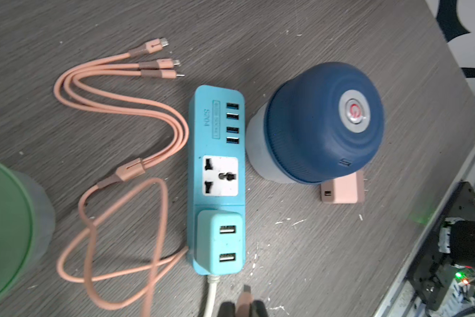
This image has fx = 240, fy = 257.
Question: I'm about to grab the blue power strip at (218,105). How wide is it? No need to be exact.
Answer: That'd be about 51mm.

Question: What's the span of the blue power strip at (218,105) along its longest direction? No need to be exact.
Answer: Somewhere around 151mm.

